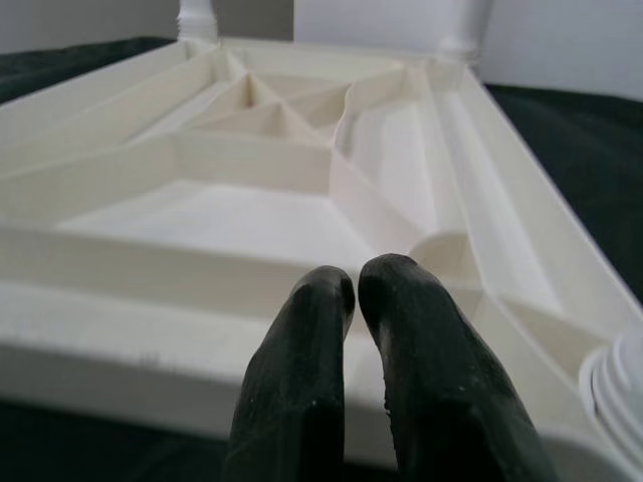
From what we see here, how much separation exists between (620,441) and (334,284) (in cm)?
6.8

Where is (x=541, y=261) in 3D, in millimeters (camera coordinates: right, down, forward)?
(90, 10, 165)

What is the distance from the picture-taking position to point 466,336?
66mm

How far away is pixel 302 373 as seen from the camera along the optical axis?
0.201 feet

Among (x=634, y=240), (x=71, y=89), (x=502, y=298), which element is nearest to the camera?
(x=502, y=298)

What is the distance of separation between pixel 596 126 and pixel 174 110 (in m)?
0.359

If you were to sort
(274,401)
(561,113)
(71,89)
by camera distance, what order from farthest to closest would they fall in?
(561,113), (71,89), (274,401)

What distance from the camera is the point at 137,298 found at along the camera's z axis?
0.136 meters

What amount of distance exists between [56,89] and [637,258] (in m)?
0.315

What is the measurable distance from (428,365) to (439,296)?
16mm

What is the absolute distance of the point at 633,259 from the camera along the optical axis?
16.7 cm

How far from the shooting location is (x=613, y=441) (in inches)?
3.34

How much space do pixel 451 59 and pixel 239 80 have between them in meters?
0.268

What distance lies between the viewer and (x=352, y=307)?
9.6cm

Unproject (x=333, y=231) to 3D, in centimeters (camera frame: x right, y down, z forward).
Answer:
(0.6, -0.2, 18.4)

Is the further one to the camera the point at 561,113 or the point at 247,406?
the point at 561,113

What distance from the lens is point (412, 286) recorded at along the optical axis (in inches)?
3.01

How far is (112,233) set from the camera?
6.71 inches

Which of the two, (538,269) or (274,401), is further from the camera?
(538,269)

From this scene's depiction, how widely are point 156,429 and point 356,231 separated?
108 millimetres

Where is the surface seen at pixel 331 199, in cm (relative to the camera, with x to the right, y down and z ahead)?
(0.5, -1.9, 20.5)

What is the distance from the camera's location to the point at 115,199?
7.58 inches

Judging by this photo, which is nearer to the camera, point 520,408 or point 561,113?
point 520,408
